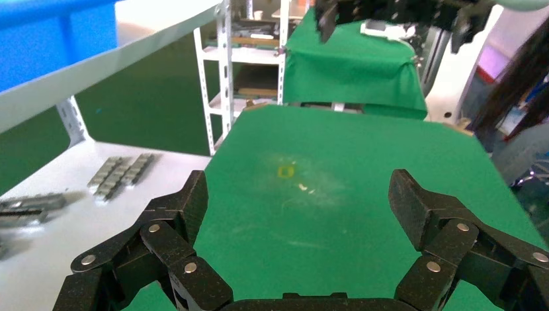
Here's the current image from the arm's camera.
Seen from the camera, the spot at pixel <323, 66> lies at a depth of 127.9 cm.
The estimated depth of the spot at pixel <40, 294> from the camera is 45.5 cm.
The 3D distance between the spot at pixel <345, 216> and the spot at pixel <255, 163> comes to 21.5 cm.
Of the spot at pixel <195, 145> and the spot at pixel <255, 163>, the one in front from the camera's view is the spot at pixel <255, 163>.
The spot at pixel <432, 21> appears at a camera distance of 26.9 cm.
